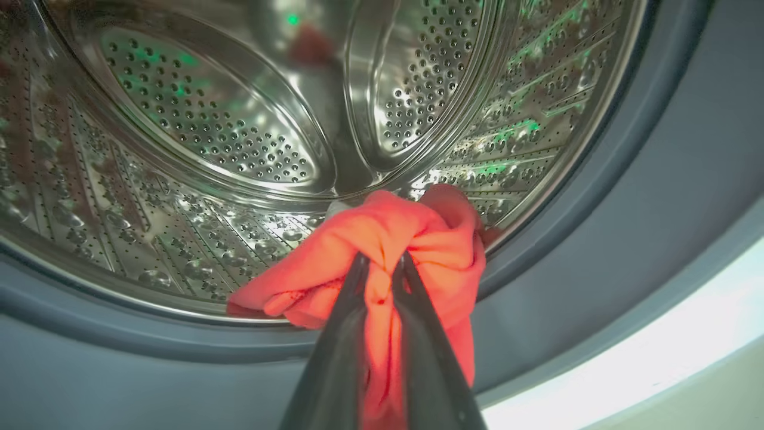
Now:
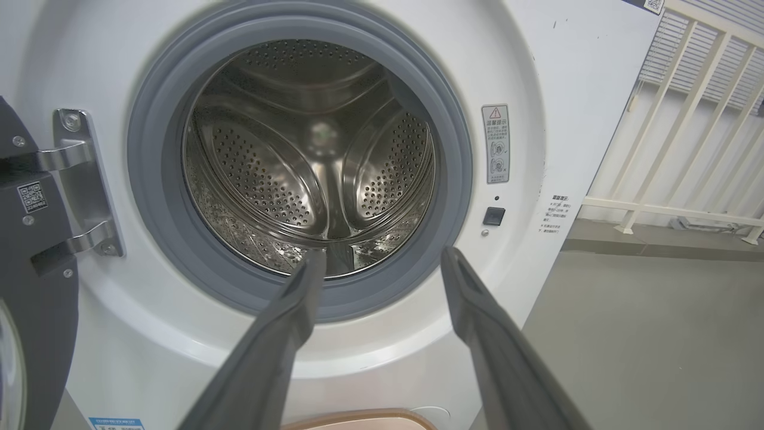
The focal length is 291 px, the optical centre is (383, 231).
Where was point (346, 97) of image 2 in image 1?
out of view
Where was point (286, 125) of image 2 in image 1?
[225, 8]
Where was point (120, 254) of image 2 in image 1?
out of view
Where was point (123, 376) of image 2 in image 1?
out of view
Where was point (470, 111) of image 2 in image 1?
out of view
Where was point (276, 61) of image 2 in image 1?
out of view
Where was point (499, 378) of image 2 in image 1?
on the gripper
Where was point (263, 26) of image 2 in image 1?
out of view
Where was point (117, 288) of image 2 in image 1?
out of view
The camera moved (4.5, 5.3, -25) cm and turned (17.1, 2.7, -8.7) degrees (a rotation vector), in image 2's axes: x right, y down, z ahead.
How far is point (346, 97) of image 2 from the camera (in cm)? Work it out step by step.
In image 1: out of view, so can't triangulate
Estimated depth: about 60.1 cm
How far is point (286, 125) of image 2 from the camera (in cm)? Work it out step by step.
In image 1: (225, 8)
Lens distortion: too large to triangulate
Estimated depth: about 62.2 cm
